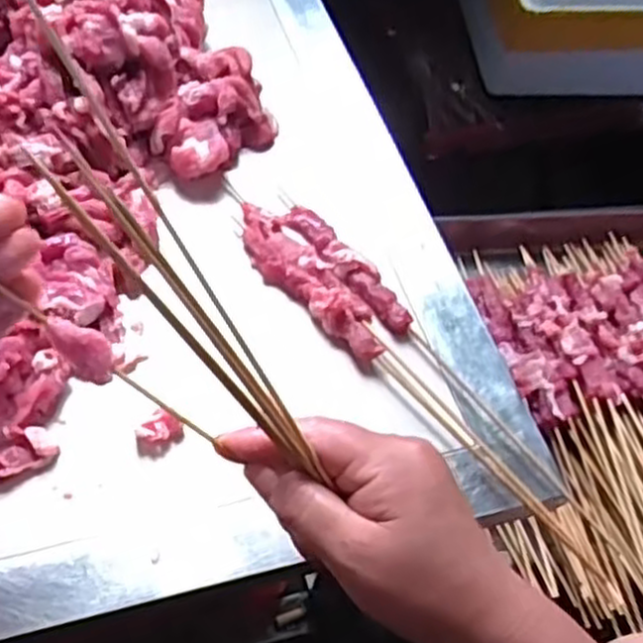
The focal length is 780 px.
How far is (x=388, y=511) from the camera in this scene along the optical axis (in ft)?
1.00

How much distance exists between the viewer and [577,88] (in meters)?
0.94

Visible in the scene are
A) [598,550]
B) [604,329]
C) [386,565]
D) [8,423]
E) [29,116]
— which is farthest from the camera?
[604,329]

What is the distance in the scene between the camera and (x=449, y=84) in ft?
3.03

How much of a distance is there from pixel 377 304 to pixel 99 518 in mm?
196

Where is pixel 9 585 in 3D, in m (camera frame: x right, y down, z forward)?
(-0.147, 0.124, 0.346)

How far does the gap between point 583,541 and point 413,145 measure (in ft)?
1.55

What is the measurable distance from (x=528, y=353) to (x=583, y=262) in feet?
0.38

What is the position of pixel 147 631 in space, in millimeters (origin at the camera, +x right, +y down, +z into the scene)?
(-187, 333, 798)

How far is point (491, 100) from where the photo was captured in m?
0.92

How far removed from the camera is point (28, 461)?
0.38 meters

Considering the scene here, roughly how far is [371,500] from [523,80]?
2.319ft

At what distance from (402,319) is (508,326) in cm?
21.8

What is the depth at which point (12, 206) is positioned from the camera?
293 millimetres

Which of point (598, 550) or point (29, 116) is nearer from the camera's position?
point (29, 116)

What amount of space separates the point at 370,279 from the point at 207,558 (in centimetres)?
18.8

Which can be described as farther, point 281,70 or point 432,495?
point 281,70

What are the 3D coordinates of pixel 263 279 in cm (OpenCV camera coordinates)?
(-3.6, -2.4, 47.1)

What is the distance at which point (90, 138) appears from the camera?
46.9 cm

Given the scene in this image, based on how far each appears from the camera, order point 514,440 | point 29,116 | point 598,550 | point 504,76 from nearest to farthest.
point 514,440
point 29,116
point 598,550
point 504,76

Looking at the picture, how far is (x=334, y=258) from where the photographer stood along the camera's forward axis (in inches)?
18.55

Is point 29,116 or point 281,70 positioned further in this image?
point 281,70

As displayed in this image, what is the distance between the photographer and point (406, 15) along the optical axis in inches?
38.21
